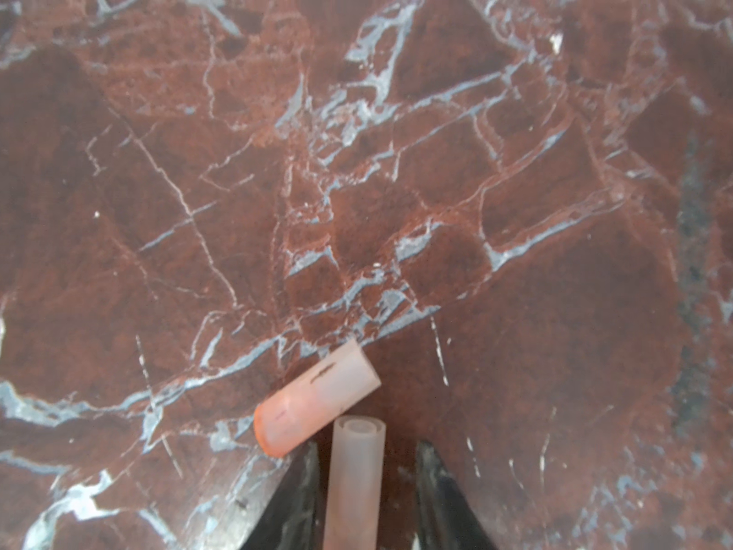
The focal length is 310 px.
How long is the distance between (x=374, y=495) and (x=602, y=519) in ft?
0.242

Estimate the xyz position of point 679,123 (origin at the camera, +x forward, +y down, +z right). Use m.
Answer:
(0.108, -0.049, 0.108)

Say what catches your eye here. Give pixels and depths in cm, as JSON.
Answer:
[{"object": "straddled cap", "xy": [353, 480], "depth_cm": 8.5}]

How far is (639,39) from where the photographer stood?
11.0 cm

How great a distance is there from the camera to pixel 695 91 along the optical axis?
10.8 centimetres

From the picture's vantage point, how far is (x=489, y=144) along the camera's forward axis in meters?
0.106

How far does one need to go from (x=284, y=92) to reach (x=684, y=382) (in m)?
0.160

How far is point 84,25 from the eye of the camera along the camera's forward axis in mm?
108

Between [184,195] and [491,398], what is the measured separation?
119 mm

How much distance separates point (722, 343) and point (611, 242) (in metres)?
0.046

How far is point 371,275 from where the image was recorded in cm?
10.2

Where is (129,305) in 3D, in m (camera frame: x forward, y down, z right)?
(0.101, 0.009, -0.078)

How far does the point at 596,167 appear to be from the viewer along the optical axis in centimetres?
10.6

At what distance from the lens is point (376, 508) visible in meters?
0.089

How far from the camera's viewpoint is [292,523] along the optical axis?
0.206 ft
